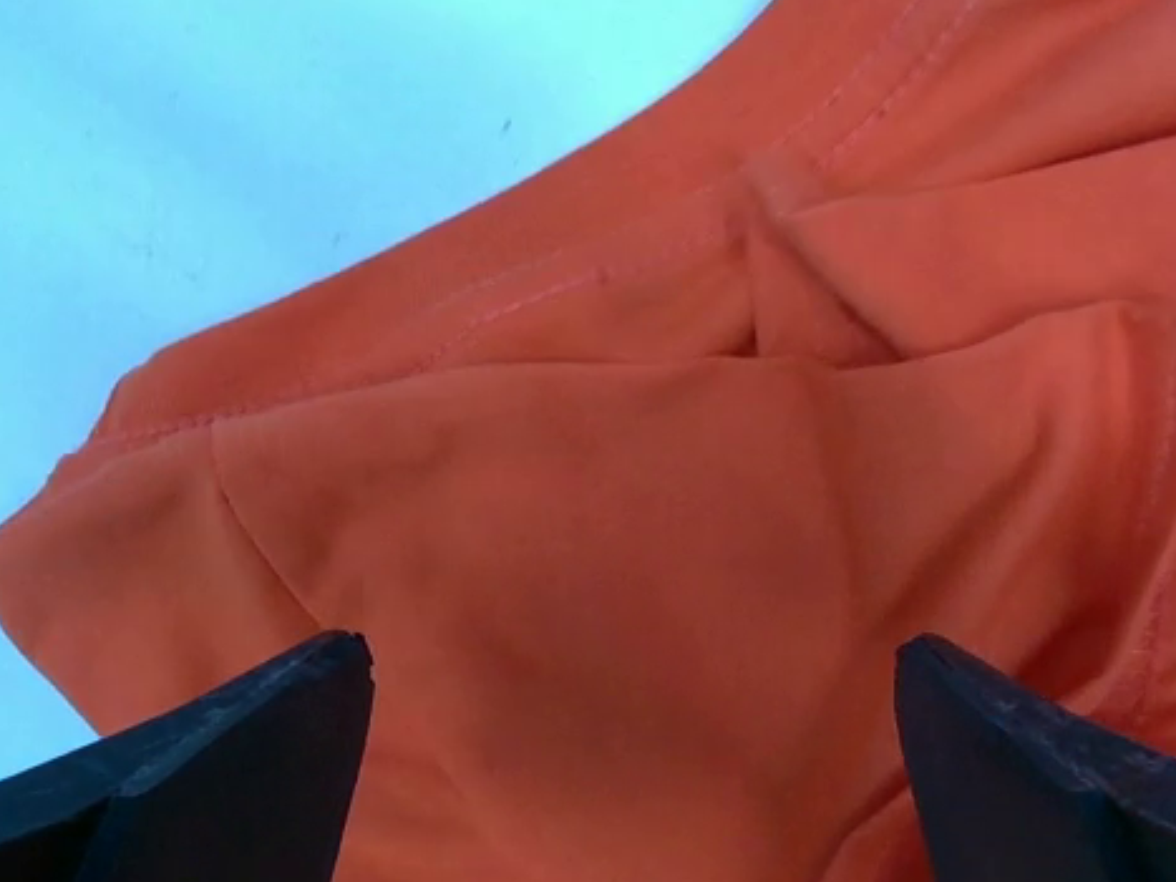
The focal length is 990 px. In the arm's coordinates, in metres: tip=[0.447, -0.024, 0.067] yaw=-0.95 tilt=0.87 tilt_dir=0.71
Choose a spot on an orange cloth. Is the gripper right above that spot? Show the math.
Orange cloth: at (1011, 313)
Going straight down, the gripper lands at: (658, 629)
Error right in the picture ≈ 0.063 m
Error up in the picture ≈ 0.056 m
Picture right, in the arm's axes = (cos(yaw), sin(yaw)) = (cos(-0.95), sin(-0.95)) = (0.582, -0.813)
Picture up, in the arm's axes = (-sin(yaw), cos(yaw)) = (0.813, 0.582)
Move = error right × picture right + error up × picture up = 0.063 × (0.582, -0.813) + 0.056 × (0.813, 0.582) = (0.082, -0.019) m
New position = tip + move = (0.447, -0.024) + (0.082, -0.019) = (0.529, -0.043) m
Distance to move = √(0.082² + (-0.019)²) = 0.084 m
Lined up (within 0.02 m)? 0.084 ≥ 0.02, so no
